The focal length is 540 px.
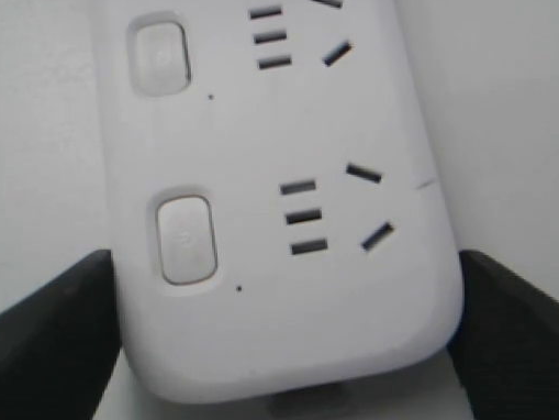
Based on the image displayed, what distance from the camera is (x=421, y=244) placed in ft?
0.388

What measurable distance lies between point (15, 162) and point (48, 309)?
0.072 metres

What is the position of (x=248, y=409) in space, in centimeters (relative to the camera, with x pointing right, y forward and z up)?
(-0.8, 14.0, -4.9)

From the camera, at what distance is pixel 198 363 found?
115mm

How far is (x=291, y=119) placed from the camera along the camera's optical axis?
0.126 m

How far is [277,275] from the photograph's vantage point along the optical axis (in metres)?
0.119

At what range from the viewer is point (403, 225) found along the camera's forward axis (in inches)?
4.70

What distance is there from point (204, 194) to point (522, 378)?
0.240ft

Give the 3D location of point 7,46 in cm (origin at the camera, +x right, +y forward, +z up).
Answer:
(-8.0, 15.7, 4.8)

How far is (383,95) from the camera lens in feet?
0.414

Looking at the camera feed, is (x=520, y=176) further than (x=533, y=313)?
Yes

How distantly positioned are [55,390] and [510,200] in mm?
117

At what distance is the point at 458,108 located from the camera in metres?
0.151

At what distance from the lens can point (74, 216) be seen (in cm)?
14.8

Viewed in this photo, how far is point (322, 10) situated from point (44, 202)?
0.090 m

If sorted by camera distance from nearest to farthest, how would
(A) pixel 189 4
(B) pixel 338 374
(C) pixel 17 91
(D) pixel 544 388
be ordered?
(D) pixel 544 388
(B) pixel 338 374
(A) pixel 189 4
(C) pixel 17 91

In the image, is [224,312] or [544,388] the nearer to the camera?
[544,388]

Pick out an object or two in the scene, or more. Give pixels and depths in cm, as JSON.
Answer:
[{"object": "strip", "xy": [275, 125], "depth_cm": 12.6}]
